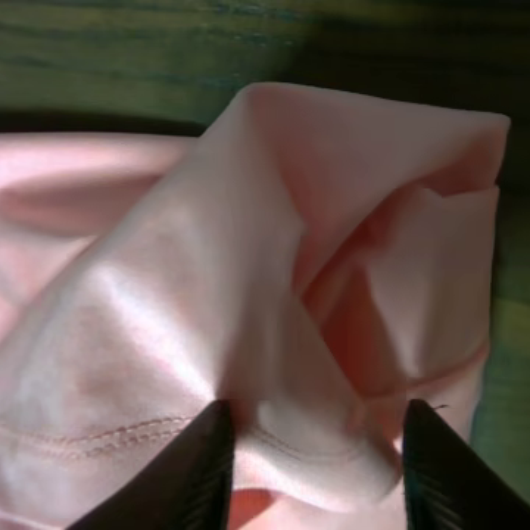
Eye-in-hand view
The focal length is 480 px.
Is the separation between the pink cloth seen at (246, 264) and the tool tip below 0.027 m?
a: Yes
b: No
b: No

